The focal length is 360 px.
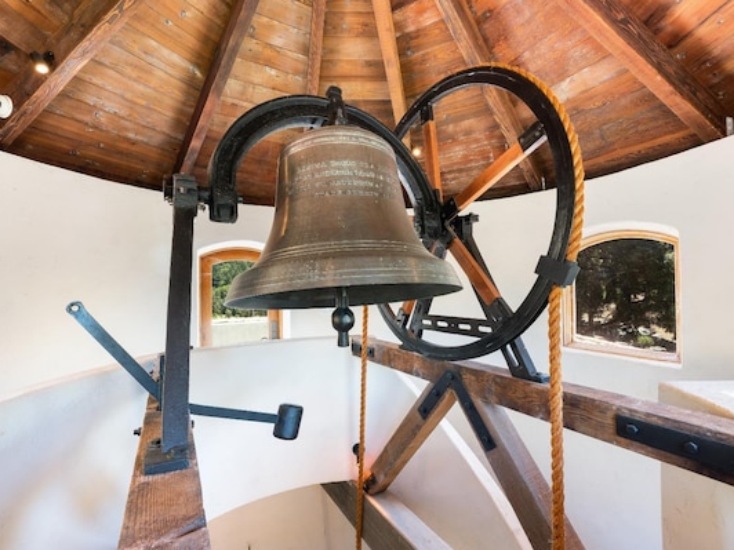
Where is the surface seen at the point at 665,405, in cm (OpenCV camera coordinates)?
(69, 30, 83)

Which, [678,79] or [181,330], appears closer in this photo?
[181,330]

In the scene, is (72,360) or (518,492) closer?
(518,492)

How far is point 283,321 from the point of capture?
3.16 metres

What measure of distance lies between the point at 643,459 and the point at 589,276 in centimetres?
112

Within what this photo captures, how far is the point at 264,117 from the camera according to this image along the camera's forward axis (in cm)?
107

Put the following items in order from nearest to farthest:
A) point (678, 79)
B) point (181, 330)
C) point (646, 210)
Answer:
1. point (181, 330)
2. point (678, 79)
3. point (646, 210)

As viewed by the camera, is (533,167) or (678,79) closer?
(678,79)

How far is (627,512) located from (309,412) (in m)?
1.92

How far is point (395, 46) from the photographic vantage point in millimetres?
2043

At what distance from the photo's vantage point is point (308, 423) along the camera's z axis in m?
2.14

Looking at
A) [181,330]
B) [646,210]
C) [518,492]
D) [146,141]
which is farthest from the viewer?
[146,141]

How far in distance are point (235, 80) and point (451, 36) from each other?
136 cm

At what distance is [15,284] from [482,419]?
238 centimetres

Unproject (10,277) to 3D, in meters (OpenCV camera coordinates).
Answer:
(-1.85, 0.02, 1.90)

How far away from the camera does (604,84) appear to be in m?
2.07

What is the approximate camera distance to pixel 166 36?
1.99 meters

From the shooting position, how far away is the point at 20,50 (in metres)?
1.76

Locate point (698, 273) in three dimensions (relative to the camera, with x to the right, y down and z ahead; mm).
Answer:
(1642, -5, 1783)

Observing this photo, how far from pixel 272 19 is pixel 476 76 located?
4.82 ft

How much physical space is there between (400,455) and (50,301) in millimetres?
2086

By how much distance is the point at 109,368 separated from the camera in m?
1.30

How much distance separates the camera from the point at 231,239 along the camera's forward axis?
2815 mm
